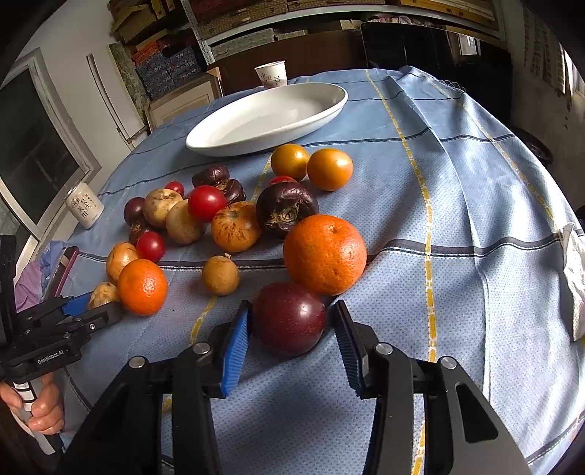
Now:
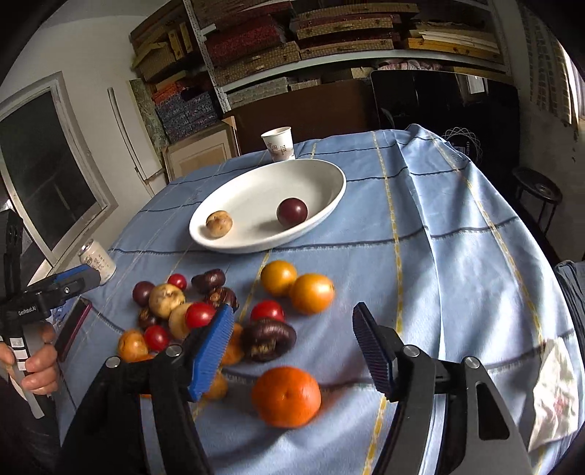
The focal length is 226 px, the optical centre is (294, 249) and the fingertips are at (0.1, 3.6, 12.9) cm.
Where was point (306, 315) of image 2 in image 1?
[325, 190]
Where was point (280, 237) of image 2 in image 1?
[286, 129]
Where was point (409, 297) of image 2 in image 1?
[428, 174]
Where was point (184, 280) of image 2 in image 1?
[181, 187]
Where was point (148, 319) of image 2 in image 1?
[141, 231]
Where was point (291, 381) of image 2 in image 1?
[335, 219]
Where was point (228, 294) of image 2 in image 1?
[235, 184]
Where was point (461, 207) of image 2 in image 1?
[460, 121]
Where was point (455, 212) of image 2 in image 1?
[455, 125]
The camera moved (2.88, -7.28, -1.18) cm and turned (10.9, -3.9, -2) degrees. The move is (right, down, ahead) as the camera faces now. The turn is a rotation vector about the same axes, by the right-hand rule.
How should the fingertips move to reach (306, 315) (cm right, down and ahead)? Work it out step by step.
Match in image 1: (325, 190)
Lens distortion: small
Corrected for the turn = (325, 190) rotated by (-10.9, 3.9, 2) degrees = (341, 235)
Disparity in y = 235 - 315 = -80 px
Pixels from centre = 235 - 249 = -14 px
Depth = (focal length * move down - pixels from centre * move ahead) / disparity = (226 * (-7.28) - (-14) * (-1.18)) / (-80) = (-1645.28 - 16.52) / (-80) = -1661.8 / (-80) = 20.8 cm
Right of the camera ≈ 1.2 cm
Down from the camera ≈ 6.3 cm
Offset = (right, down, depth) - fingertips = (1.2, 6.3, 20.8) - (0.1, 3.6, 12.9) = (1.1, 2.7, 7.9) cm
Is that point where the fingertips would close? no
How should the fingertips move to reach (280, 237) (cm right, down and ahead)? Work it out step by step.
Match in image 1: (286, 129)
Lens distortion: too large to triangulate
Depth by eye ≈ 24.7 cm
Right of the camera = (x - centre x) * depth / focal length = (280 - 294) * 24.7 / 226 = -1.5 cm
Down from the camera = (y - centre y) * depth / focal length = (237 - 249) * 24.7 / 226 = -1.3 cm
Offset = (right, down, depth) - fingertips = (-1.5, -1.3, 24.7) - (0.1, 3.6, 12.9) = (-1.6, -4.9, 11.8) cm
Is that point where the fingertips would close? no
